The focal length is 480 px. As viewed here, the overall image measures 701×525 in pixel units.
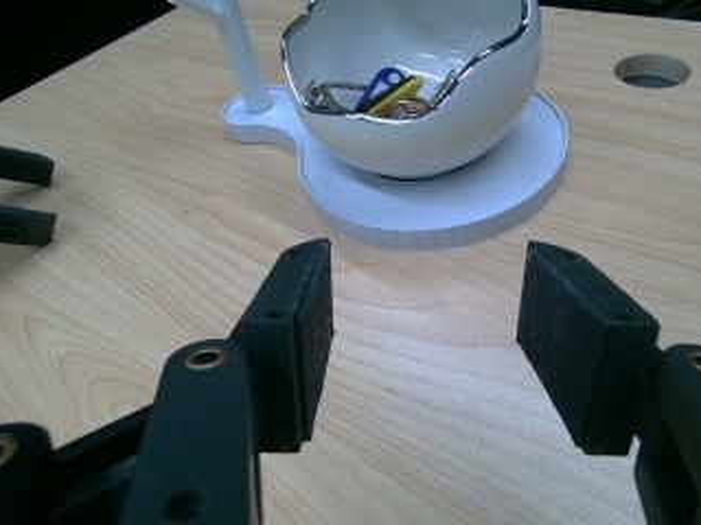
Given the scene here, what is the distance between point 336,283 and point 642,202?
171 mm

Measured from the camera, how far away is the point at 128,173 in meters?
0.372

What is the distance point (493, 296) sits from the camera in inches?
8.90

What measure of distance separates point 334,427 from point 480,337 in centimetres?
7.6

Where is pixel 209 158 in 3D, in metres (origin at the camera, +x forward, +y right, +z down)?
(0.362, -0.104, -0.077)

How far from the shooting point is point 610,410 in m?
0.074

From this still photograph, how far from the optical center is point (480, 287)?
231 mm

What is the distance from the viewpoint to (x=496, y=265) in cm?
23.8

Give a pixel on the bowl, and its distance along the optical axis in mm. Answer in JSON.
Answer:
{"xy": [419, 121], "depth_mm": 214}

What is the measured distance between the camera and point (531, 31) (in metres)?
0.210

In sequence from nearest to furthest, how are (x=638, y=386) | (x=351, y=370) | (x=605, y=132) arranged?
(x=638, y=386) < (x=351, y=370) < (x=605, y=132)

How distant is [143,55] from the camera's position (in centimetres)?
52.1

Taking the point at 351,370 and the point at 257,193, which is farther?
the point at 257,193

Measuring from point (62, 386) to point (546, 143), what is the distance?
291mm

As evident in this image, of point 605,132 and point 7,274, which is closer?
point 605,132

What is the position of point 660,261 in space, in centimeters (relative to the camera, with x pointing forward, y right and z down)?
(21.8, 15.0, -0.1)

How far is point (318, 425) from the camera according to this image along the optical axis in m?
0.203

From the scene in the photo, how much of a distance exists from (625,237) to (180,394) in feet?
0.772
